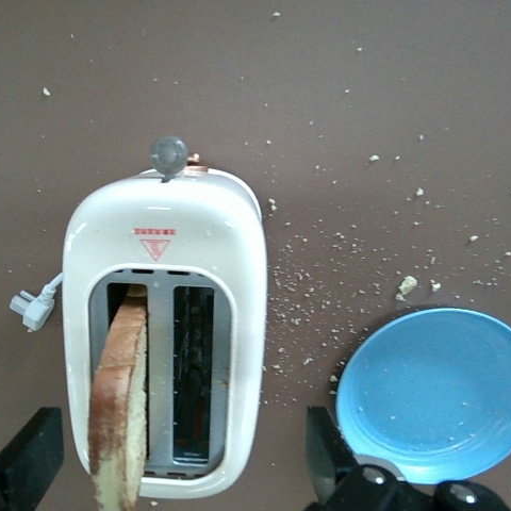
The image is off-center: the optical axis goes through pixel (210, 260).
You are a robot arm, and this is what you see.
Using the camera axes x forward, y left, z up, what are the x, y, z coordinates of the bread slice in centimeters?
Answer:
(20.4, 4.6, -6.6)
